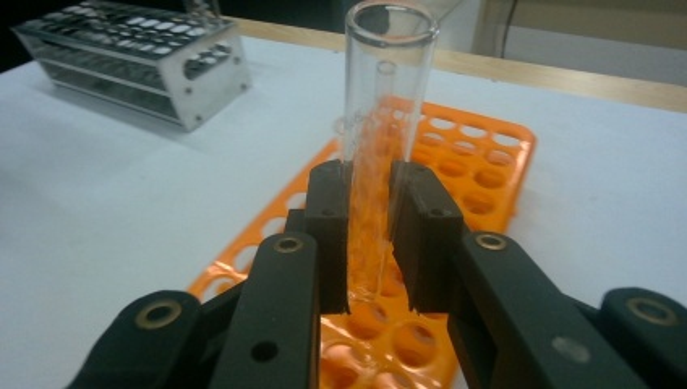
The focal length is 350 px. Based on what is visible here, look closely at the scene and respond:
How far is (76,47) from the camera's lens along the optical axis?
35.6 cm

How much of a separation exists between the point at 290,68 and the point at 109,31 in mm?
192

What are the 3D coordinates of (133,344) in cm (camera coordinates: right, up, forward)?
(-3.2, -2.3, 5.3)

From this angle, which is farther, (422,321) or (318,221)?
(422,321)

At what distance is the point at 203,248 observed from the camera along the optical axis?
0.248m

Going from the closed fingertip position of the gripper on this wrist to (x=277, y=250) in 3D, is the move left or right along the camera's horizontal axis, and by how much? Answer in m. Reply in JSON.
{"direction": "left", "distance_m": 0.022}

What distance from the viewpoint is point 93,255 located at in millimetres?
249

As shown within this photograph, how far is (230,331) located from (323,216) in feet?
0.107

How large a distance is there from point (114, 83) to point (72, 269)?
0.227 m

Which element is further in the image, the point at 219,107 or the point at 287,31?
the point at 287,31

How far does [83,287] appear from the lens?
23.1 centimetres

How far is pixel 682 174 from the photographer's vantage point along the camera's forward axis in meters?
0.266

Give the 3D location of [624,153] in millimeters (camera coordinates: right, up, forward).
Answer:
(232, 34, 287)

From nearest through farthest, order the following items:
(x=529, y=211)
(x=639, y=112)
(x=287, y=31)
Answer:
1. (x=529, y=211)
2. (x=639, y=112)
3. (x=287, y=31)

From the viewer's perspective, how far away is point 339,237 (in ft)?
0.257

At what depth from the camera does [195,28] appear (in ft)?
1.148

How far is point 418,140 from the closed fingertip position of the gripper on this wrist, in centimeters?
14.3

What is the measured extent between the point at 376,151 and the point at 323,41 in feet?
1.719

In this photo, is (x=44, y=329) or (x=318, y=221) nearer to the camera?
(x=318, y=221)

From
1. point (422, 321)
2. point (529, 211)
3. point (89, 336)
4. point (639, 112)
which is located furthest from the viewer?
point (639, 112)

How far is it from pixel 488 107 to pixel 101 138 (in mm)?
390

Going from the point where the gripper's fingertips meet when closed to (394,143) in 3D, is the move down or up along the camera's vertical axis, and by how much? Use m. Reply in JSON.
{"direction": "up", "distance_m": 0.017}

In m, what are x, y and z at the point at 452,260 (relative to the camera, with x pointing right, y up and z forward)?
(0.025, -0.015, 0.079)

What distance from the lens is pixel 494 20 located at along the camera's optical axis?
139.4 cm

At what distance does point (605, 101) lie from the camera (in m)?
0.341

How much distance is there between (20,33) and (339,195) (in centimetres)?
51.5

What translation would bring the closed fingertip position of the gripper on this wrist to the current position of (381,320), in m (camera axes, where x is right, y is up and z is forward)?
(0.008, -0.048, 0.040)
